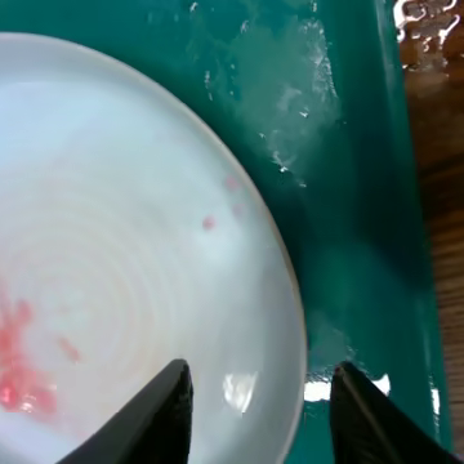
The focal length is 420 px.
Query: how much sideways and how much vertical for the gripper to target the tray near column 367, row 193
Result: Jog 0.033 m right and 0.028 m up.
Query: Forward gap along the gripper's pointing direction between gripper tips and the tray near column 367, row 193?
Result: Around 0.049 m to go.
